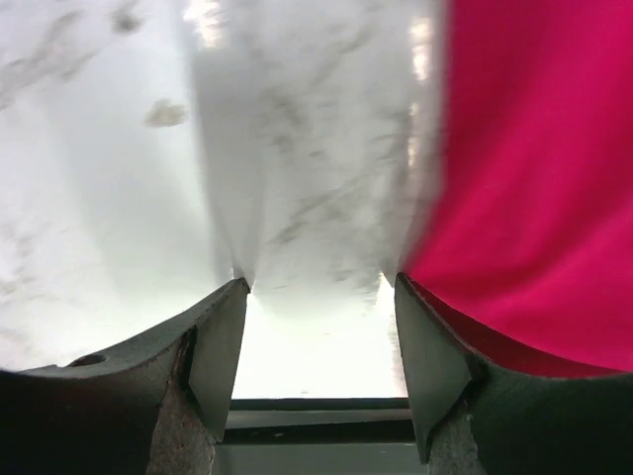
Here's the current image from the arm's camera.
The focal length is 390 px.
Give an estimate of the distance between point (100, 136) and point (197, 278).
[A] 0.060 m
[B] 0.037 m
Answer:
[A]
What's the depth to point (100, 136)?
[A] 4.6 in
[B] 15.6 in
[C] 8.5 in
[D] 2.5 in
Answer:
[A]
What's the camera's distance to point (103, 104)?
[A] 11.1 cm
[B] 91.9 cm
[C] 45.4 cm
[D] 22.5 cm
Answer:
[A]
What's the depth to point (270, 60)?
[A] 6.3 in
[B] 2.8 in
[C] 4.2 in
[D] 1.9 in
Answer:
[C]
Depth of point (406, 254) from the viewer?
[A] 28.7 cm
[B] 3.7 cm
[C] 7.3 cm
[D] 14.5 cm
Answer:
[D]
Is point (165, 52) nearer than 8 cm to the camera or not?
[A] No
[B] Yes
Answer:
[A]
